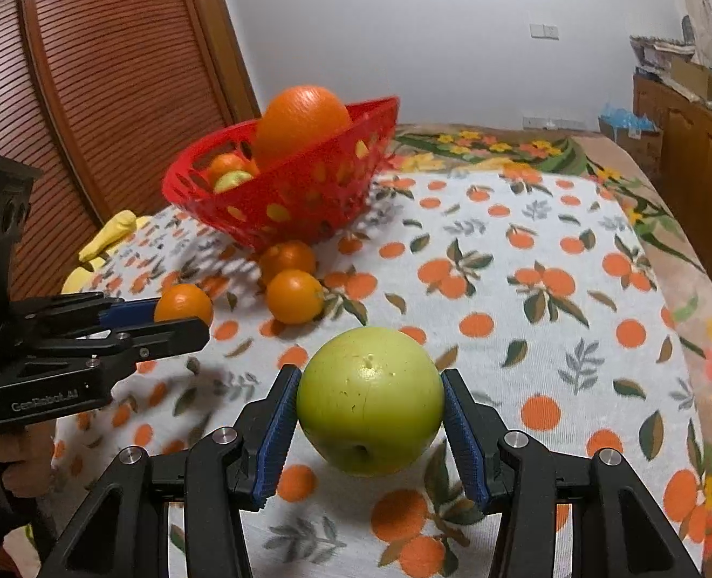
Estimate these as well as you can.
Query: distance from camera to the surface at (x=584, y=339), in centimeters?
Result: approx. 15.7 centimeters
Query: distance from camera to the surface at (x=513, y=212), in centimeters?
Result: approx. 26.4 centimeters
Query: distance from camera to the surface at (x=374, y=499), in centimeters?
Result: approx. 12.9 centimeters
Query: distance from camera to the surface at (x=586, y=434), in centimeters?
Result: approx. 11.9 centimeters
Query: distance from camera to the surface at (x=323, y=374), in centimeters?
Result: approx. 10.0 centimeters
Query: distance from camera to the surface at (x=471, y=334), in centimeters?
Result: approx. 18.4 centimeters
